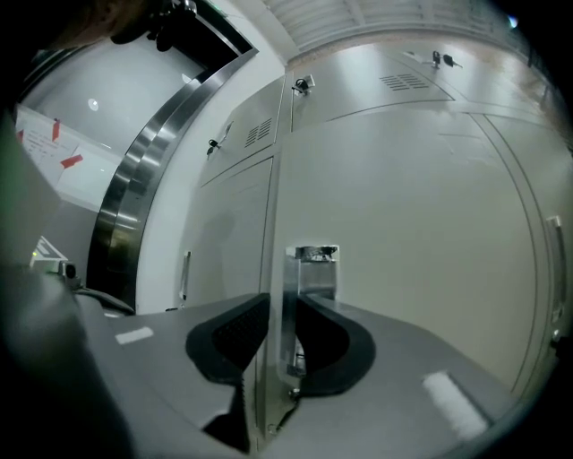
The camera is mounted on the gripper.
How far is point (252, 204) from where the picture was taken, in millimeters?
188 millimeters
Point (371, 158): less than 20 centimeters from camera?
yes
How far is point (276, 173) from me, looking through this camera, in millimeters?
182 millimeters
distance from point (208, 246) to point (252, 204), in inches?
4.8 inches
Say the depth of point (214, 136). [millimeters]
434 millimeters
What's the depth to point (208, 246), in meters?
0.223 meters
